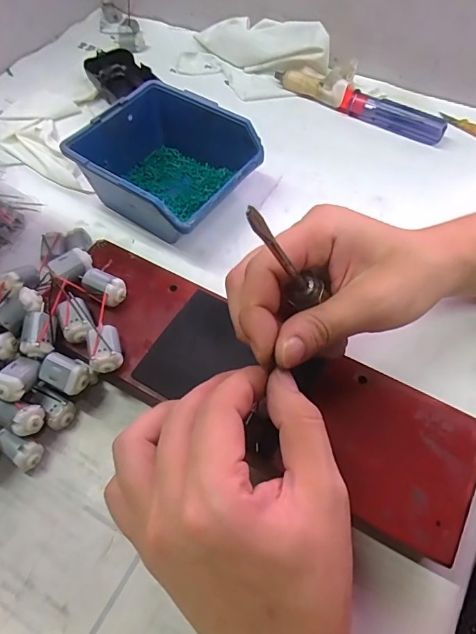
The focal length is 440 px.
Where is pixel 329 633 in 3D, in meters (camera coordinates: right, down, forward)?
(0.033, 0.115, 0.159)

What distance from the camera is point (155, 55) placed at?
504 millimetres

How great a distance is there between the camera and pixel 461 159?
0.42 m

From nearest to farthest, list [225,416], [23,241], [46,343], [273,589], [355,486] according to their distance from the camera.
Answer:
[273,589] < [225,416] < [355,486] < [46,343] < [23,241]

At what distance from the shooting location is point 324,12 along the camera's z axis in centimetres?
44.5

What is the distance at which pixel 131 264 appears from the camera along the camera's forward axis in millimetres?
317

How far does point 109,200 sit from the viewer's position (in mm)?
378

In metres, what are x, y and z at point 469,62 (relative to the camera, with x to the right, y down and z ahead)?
(0.218, -0.240, 0.411)

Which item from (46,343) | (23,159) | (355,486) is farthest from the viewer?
(23,159)

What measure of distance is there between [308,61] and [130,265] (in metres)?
0.30

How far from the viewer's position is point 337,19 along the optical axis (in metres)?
0.44

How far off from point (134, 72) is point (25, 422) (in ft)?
1.27

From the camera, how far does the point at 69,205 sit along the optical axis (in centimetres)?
38.4

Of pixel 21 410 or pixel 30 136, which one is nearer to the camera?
pixel 21 410

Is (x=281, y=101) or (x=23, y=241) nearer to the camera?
(x=23, y=241)

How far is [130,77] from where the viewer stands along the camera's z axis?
46.8cm

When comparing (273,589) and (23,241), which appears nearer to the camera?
(273,589)

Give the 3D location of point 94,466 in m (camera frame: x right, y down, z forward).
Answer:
(-0.089, 0.092, 0.269)

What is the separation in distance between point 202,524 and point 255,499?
0.02 meters

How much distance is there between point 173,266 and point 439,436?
224mm

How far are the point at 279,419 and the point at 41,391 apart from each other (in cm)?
16.4

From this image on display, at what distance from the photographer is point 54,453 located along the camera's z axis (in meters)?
0.27

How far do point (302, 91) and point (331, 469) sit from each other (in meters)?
0.40
